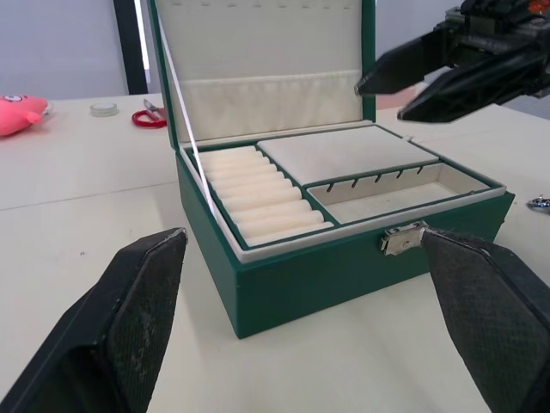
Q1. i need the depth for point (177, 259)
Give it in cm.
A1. 9.3

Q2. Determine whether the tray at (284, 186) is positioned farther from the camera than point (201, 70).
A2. No.

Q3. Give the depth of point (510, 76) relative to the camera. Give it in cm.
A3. 16.6

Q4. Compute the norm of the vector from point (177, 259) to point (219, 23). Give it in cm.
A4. 29.0

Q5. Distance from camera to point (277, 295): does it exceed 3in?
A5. Yes.

